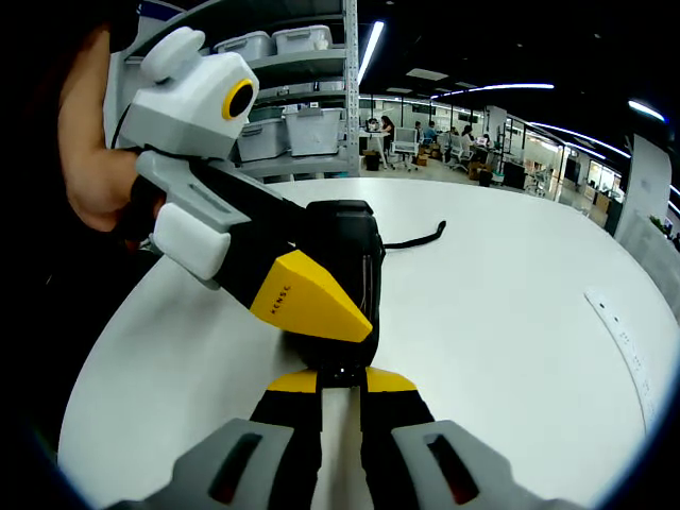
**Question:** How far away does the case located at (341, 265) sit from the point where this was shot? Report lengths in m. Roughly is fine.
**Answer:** Close to 0.10 m.

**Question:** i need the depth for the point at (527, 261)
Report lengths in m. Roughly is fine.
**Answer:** 0.21 m from the camera.

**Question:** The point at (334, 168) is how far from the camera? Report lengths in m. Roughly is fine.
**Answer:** I'd estimate 0.94 m.

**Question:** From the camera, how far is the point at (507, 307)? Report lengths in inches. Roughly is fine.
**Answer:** Estimated at 6 in.

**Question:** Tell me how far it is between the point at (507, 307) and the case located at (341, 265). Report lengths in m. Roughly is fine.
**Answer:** The distance is about 0.16 m.

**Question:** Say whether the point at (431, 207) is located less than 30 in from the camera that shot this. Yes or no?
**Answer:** Yes.

